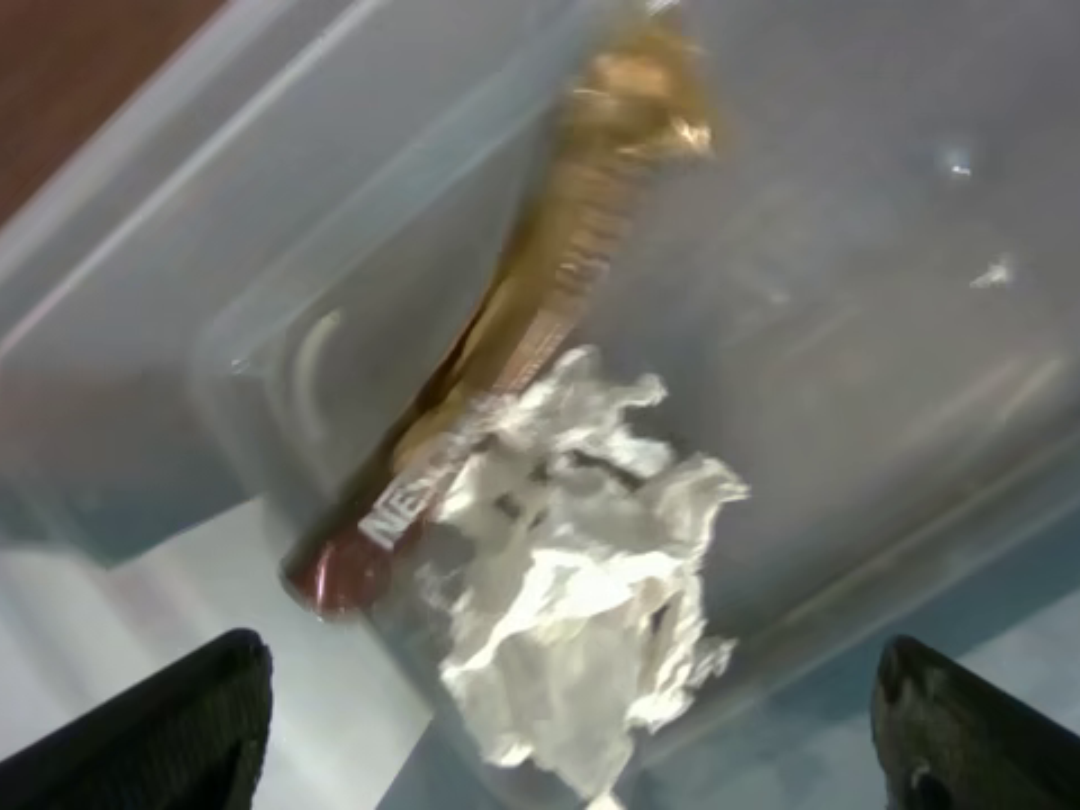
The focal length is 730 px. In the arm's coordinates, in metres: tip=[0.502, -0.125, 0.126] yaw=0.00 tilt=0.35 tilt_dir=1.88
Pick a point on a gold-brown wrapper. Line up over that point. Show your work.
Gold-brown wrapper: at (635, 124)
Spot straight below the gripper: (609, 508)
Error right in the image ≈ 0.005 m
Error up in the image ≈ 0.098 m
Image right, in the arm's axes = (cos(yaw), sin(yaw)) = (cos(0.00), sin(0.00)) = (1.000, 0.000)
Image up, in the arm's axes = (-sin(yaw), cos(yaw)) = (0.000, 1.000)
Move = error right * image right + error up * image up = 0.005 * (1.000, 0.000) + 0.098 * (0.000, 1.000) = (0.005, 0.098) m
Target = tip + move = (0.502, -0.125) + (0.005, 0.098) = (0.507, -0.027) m
Distance to move = sqrt(0.005^2 + 0.098^2) = 0.098 m
Lined up before moving (within 0.02 m)? 0.098 >= 0.02, so no
